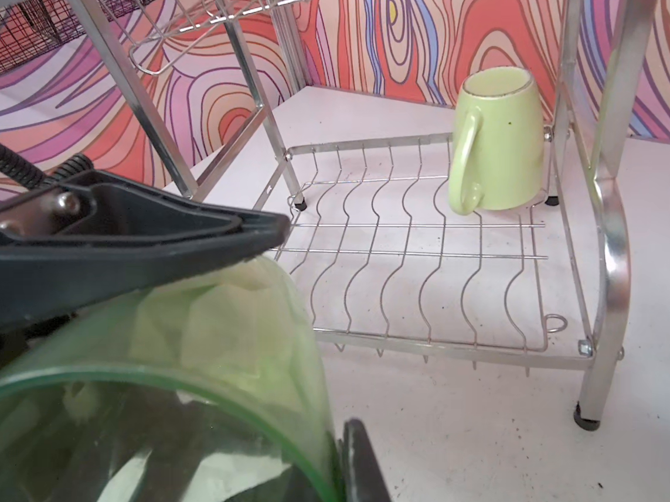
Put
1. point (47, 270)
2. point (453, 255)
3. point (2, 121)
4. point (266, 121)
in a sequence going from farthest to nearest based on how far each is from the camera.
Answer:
1. point (2, 121)
2. point (266, 121)
3. point (453, 255)
4. point (47, 270)

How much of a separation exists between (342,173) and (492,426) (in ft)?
1.24

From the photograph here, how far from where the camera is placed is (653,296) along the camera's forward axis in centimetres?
34.1

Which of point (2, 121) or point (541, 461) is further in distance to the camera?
point (2, 121)

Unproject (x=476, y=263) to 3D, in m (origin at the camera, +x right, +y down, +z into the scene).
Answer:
(0.145, 0.010, 0.408)

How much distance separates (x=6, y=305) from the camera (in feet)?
0.28

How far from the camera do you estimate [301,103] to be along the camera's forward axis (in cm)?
79.4

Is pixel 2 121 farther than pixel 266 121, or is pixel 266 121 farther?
pixel 2 121

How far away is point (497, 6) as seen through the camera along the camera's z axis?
526 mm

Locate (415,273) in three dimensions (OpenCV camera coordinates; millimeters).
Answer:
(84, 21, 418)

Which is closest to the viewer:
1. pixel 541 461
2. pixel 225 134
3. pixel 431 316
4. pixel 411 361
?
pixel 541 461

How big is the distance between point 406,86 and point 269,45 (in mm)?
319

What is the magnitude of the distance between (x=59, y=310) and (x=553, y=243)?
1.394 ft

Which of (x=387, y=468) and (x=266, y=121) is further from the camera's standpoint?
(x=266, y=121)

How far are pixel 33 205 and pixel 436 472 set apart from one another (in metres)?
0.29

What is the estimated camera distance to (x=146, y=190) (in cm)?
12.5

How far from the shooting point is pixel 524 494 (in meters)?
0.28

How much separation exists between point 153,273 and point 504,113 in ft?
1.03

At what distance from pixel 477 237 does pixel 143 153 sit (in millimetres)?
604

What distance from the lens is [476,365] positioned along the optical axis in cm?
34.0

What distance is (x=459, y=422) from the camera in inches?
12.39

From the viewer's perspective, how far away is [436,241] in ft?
1.45

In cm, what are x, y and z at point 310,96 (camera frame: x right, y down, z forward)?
(-5.2, -30.8, 80.7)
